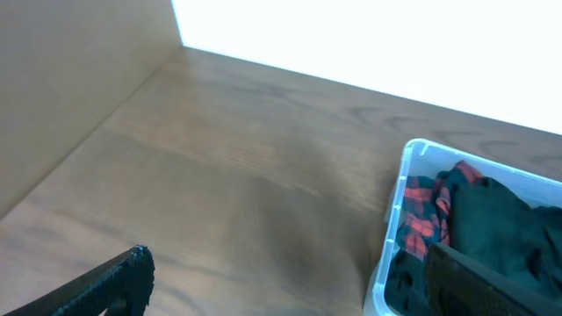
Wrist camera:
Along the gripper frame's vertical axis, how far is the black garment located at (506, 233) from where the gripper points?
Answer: Down 15.7 centimeters.
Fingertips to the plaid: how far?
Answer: About 37.3 centimeters.
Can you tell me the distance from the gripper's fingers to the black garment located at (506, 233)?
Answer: About 36.4 centimeters.
